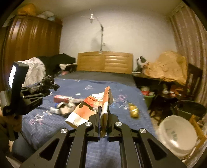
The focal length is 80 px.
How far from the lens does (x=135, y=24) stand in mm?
1464

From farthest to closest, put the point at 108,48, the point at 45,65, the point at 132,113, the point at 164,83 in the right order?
the point at 108,48, the point at 45,65, the point at 164,83, the point at 132,113

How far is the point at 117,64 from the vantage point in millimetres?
1862

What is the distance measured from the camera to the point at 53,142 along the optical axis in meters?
0.049

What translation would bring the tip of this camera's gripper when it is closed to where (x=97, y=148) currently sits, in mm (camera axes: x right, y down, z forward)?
(-19, 151, 67)

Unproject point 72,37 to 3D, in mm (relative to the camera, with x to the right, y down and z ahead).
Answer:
(-969, -1578, 1967)

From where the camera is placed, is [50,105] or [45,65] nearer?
[50,105]

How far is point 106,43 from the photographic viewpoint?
182.8 cm

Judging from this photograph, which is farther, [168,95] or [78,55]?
[78,55]

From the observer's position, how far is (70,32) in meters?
1.927

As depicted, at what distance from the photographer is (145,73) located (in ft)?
4.965

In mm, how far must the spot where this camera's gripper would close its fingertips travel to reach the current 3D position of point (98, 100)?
22

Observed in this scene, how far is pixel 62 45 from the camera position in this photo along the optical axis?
2.123 m

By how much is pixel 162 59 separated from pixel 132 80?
3.128ft

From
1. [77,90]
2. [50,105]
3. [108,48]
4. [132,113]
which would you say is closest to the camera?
[132,113]

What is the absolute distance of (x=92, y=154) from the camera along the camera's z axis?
17.5 centimetres

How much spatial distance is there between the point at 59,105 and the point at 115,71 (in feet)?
5.575

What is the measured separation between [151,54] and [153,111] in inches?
54.56

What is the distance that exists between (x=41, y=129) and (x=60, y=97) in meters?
0.282

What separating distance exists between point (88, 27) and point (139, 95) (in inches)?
88.58

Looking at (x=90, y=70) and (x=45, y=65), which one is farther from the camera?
(x=90, y=70)

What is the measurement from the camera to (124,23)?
5.024ft

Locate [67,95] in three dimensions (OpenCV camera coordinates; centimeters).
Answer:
(-30.6, 5.9, 62.2)

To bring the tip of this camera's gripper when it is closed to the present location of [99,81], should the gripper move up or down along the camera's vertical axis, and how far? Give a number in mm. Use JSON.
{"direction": "up", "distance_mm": 121}

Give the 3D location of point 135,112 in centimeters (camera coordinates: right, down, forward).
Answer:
(15.8, 12.2, 36.1)

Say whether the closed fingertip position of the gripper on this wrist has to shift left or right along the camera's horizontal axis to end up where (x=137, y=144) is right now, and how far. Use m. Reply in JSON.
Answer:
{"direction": "right", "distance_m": 0.033}

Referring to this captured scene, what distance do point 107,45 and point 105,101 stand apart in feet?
6.776
